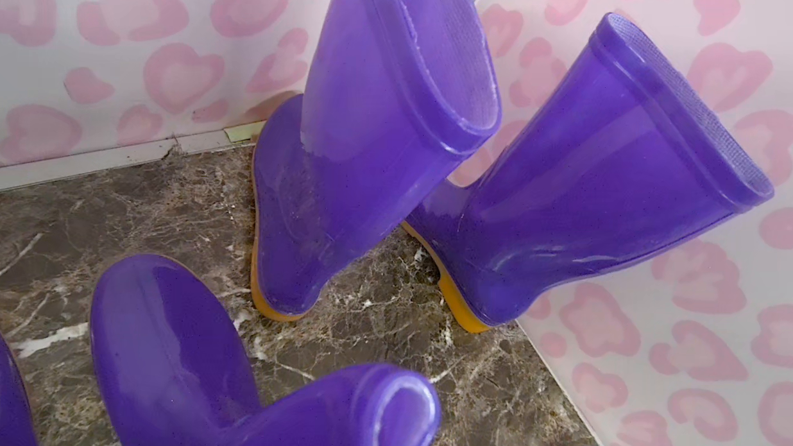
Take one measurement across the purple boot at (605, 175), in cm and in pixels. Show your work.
Physical size: about 27.1 cm
Edges: (450, 306), (699, 97)
Apparent size = sqrt((699 - 450)^2 + (306 - 97)^2) = 325 px
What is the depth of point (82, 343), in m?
0.308
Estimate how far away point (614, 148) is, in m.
0.314
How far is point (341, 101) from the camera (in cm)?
22.1
